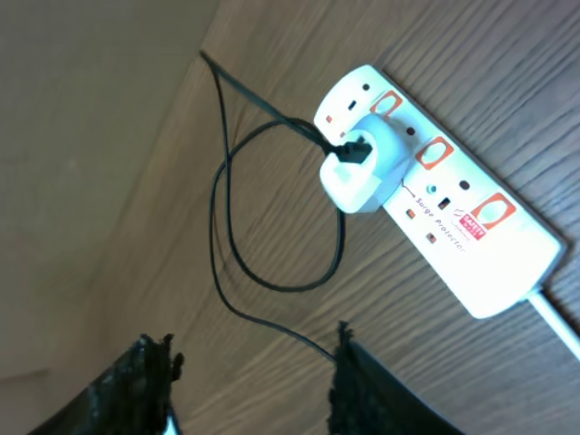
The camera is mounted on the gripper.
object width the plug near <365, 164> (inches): 2.7
